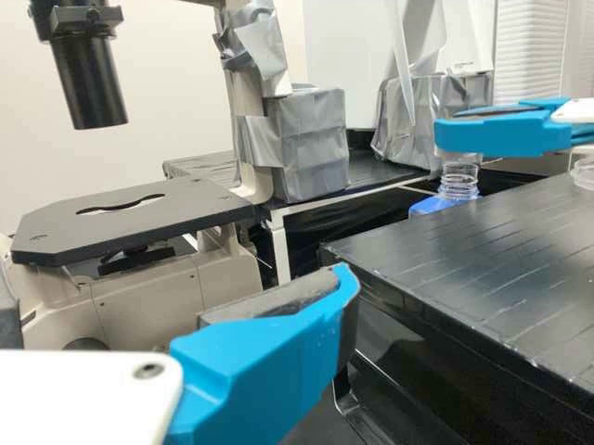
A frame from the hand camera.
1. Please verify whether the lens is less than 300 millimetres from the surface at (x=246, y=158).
Nope
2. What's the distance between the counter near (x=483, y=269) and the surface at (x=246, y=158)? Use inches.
It comes to 10.1 inches.
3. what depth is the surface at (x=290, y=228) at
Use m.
Looks like 0.801 metres.
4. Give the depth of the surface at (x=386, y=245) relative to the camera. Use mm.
About 306 millimetres.
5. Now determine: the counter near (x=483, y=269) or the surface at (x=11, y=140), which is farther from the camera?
The surface at (x=11, y=140).
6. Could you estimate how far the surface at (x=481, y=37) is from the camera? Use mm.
489 millimetres, roughly.
